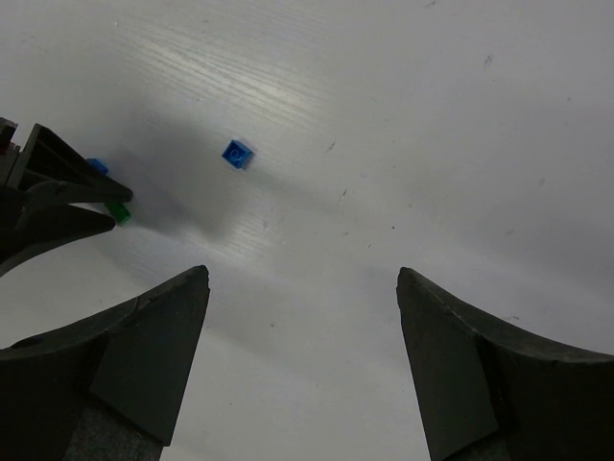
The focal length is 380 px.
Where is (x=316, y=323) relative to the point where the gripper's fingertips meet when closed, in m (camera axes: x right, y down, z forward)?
(0.006, 0.058, 0.157)

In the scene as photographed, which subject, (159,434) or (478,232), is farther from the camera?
(478,232)

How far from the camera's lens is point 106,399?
0.256ft

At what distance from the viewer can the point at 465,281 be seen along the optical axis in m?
0.279

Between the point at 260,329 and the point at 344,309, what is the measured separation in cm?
7.4

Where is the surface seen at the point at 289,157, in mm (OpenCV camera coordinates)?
(-19, -53, 287)

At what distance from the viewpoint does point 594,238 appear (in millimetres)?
257

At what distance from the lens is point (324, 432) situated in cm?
32.3

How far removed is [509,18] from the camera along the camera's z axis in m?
0.245

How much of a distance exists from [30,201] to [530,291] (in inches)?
12.74

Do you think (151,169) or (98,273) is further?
(98,273)

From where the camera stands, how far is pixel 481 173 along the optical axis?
0.865 ft

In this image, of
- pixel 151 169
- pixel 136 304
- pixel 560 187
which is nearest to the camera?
pixel 136 304

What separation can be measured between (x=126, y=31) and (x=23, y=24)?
9.4 centimetres

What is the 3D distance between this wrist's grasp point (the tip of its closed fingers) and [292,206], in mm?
149

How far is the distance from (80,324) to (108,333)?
13 mm

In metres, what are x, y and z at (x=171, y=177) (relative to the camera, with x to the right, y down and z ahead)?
(-0.117, -0.042, 0.308)

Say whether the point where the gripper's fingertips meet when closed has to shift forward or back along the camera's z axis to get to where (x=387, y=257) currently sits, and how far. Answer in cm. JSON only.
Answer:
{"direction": "forward", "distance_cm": 13.7}

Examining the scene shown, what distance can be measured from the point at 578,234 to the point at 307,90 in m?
0.216

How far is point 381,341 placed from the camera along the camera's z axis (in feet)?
0.981

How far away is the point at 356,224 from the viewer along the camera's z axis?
0.286m

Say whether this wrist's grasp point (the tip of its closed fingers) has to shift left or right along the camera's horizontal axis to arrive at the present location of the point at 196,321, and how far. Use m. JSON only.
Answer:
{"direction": "left", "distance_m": 0.037}

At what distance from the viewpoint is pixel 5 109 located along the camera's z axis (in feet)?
1.069

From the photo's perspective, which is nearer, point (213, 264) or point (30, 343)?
point (30, 343)

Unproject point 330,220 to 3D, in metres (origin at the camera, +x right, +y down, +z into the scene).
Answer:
(0.012, -0.006, 0.290)

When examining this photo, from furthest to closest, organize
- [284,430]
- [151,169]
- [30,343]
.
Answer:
[284,430], [151,169], [30,343]

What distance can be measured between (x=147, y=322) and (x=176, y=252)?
0.235 meters
